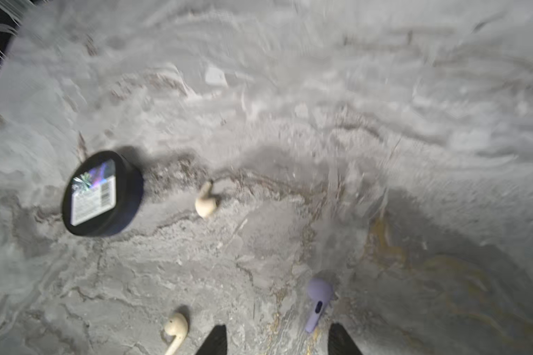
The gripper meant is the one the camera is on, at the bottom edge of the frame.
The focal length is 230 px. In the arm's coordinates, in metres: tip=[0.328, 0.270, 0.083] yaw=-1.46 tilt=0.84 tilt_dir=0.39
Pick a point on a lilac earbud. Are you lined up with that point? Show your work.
Lilac earbud: at (319, 303)
Spot straight below the gripper: (309, 321)
Offset right in the picture ≈ 0.007 m
Offset up in the picture ≈ 0.011 m
Picture right, in the arm's axes = (cos(yaw), sin(yaw)) = (cos(-1.46), sin(-1.46)) = (0.111, -0.994)
Picture up, in the arm's axes = (-sin(yaw), cos(yaw)) = (0.994, 0.111)
Move = offset right · picture right + offset up · picture up = 0.007 · (0.111, -0.994) + 0.011 · (0.994, 0.111) = (0.012, -0.006) m
Goal = tip + move = (0.328, 0.270) + (0.012, -0.006) = (0.340, 0.264) m
Distance to move = √(0.012² + (-0.006)²) = 0.013 m
Lined up (within 0.02 m)? 0.013 < 0.02, so yes
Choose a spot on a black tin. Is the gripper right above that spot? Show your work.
Black tin: at (101, 194)
Spot straight below the gripper: (309, 321)
Offset right in the picture ≈ -0.193 m
Offset up in the picture ≈ 0.097 m
Picture right, in the arm's axes = (cos(yaw), sin(yaw)) = (cos(-1.46), sin(-1.46)) = (0.111, -0.994)
Picture up, in the arm's axes = (-sin(yaw), cos(yaw)) = (0.994, 0.111)
Move = offset right · picture right + offset up · picture up = -0.193 · (0.111, -0.994) + 0.097 · (0.994, 0.111) = (0.075, 0.203) m
Goal = tip + move = (0.328, 0.270) + (0.075, 0.203) = (0.403, 0.473) m
Distance to move = √(0.075² + 0.203²) = 0.216 m
Lined up (within 0.02 m)? 0.216 ≥ 0.02, so no
